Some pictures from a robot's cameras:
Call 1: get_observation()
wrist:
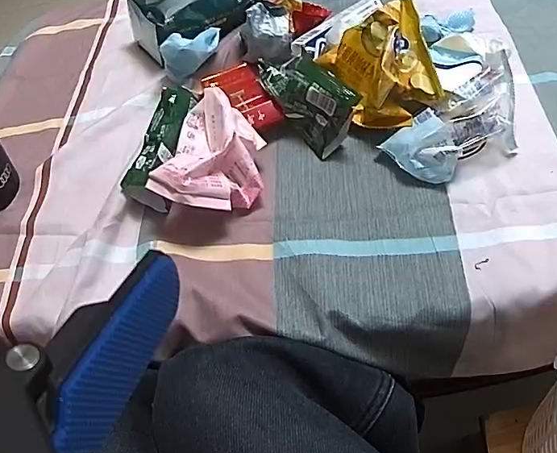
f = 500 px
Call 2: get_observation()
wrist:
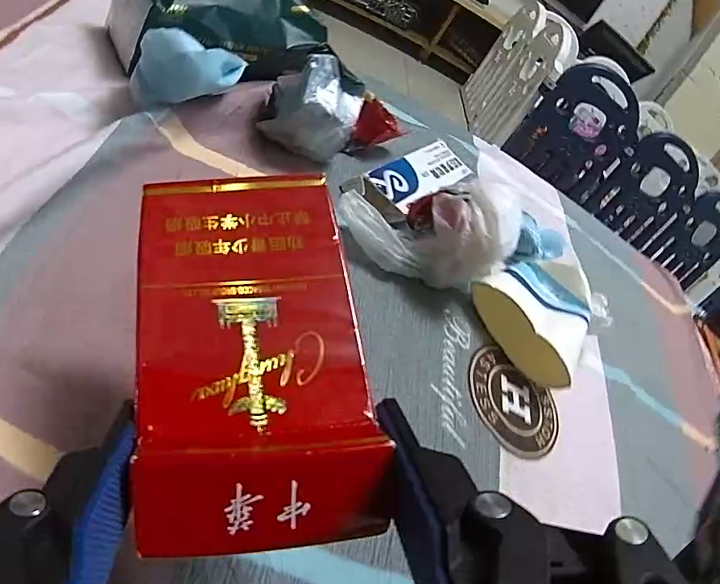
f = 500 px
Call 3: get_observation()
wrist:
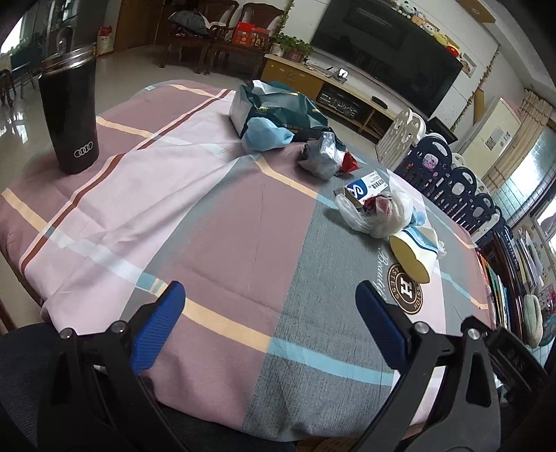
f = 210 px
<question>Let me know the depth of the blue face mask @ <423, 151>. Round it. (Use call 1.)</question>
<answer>about 17 inches</answer>
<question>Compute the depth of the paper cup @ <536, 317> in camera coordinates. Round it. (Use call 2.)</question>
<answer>about 12 inches</answer>
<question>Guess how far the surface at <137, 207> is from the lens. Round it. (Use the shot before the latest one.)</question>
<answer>about 9 inches</answer>
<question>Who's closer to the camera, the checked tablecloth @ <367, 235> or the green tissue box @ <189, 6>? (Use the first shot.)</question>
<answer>the checked tablecloth</answer>
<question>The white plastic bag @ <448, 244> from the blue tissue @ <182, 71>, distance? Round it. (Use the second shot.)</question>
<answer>about 7 inches</answer>
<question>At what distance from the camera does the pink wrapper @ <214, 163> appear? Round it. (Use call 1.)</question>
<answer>about 17 inches</answer>
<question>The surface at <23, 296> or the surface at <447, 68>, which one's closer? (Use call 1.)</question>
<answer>the surface at <23, 296></answer>
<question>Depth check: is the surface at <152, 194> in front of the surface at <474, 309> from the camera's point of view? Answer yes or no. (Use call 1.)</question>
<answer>no</answer>
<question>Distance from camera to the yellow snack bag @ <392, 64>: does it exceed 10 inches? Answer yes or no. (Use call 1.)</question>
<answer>yes</answer>
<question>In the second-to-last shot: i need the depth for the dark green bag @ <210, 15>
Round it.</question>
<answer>about 12 inches</answer>
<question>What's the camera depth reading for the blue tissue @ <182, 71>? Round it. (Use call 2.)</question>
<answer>about 10 inches</answer>
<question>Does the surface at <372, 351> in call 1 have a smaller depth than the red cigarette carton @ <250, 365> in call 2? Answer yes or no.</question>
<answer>no</answer>
